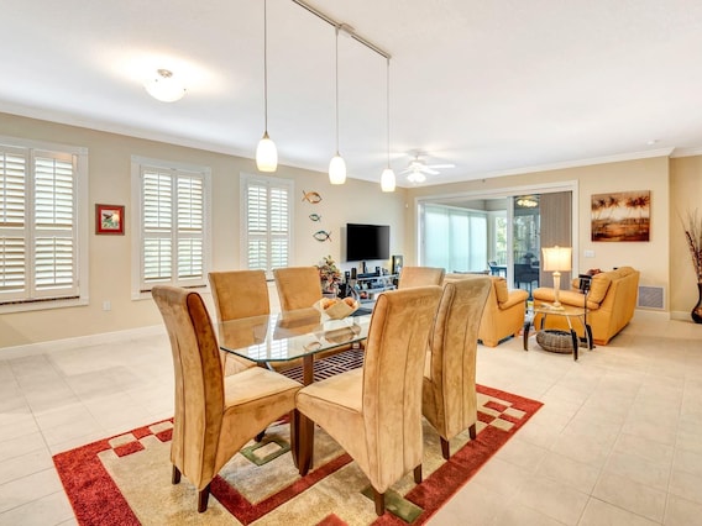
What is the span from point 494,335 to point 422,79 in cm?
290

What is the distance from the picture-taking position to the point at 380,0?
2.23 meters

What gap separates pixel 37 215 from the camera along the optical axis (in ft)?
14.1

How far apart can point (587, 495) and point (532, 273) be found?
6244 mm

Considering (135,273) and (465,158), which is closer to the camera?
(135,273)

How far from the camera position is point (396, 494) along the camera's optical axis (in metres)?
1.88

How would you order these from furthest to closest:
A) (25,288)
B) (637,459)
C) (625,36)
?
(25,288) > (625,36) > (637,459)

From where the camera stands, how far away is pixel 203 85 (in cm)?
351

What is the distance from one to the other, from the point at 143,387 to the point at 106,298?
6.33 ft

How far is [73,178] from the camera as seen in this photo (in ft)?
14.9

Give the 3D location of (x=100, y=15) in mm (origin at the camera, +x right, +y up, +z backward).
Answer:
(-1566, 1558, -2474)

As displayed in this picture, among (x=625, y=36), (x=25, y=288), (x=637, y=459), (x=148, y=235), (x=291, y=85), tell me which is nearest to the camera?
(x=637, y=459)

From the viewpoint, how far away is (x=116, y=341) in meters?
4.87

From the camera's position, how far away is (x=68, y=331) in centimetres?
457

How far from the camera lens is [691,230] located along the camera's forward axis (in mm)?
5572

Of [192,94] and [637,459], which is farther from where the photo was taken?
[192,94]

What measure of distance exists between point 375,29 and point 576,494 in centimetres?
295

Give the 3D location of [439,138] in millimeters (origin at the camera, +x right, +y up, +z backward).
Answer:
(1181, 1647, -5004)

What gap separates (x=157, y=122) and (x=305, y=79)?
7.54 feet

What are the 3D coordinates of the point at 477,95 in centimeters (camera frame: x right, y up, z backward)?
(121, 159, -357)

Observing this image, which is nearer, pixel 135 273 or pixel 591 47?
pixel 591 47

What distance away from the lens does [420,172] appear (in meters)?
6.26

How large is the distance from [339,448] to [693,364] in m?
3.75
